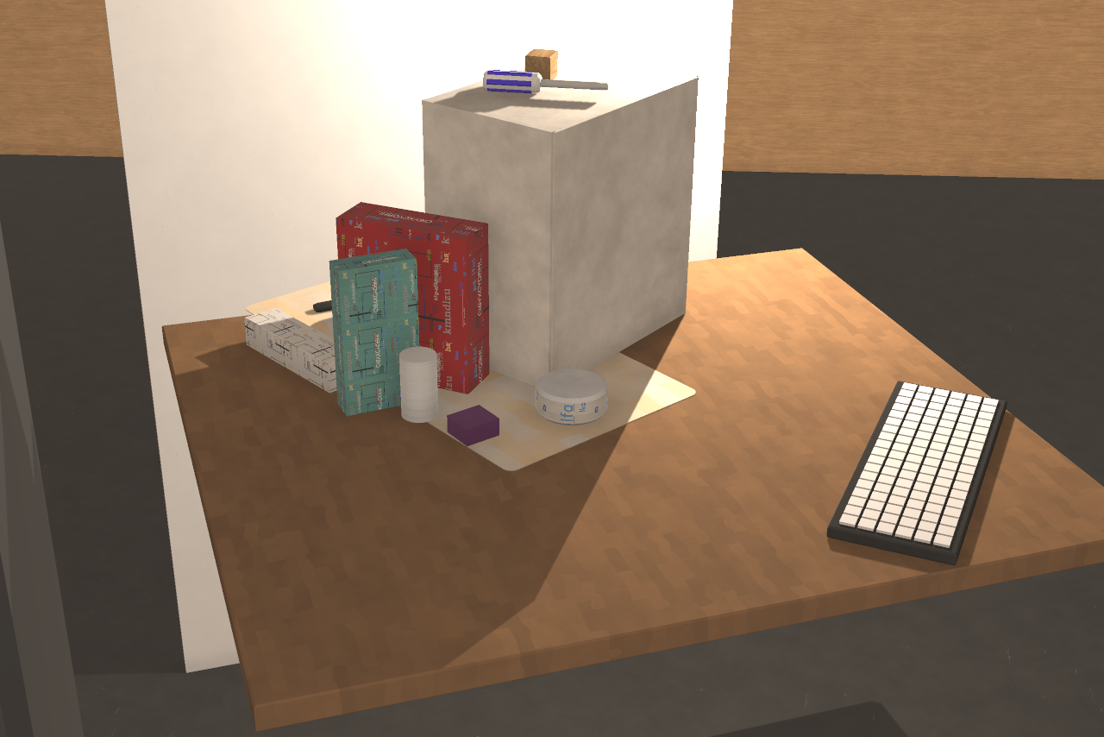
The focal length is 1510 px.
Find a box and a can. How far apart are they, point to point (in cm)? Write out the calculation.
Box: at (293, 346), depth ≈ 184.3 cm
Can: at (571, 396), depth ≈ 173.7 cm
Gap across the image ≈ 34.2 cm
Depth gap = 184.3 - 173.7 = 10.6 cm
Total distance = √(gap across the image² + depth gap²) = √(34.2² + 10.6²) = 35.8 cm
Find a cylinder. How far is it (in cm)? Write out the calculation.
Pixel: (418, 384)
Edge pixels: (417, 347), (419, 422)
Apparent size = √((419 - 417)² + (422 - 347)²) = 75 px
True size ≈ 8.7 cm
Distance = focal length × true size / apparent size = 1510 × 8.7 / 75 = 175.2 cm
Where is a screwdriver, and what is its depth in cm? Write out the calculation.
Pixel: (530, 82)
Edge pixels: (483, 80), (607, 86)
Apparent size = √((607 - 483)² + (86 - 80)²) = 124 px
True size ≈ 14.8 cm
Distance = focal length × true size / apparent size = 1510 × 14.8 / 124 = 180.2 cm
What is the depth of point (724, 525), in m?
1.561
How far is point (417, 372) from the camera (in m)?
1.720
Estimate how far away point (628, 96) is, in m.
1.809
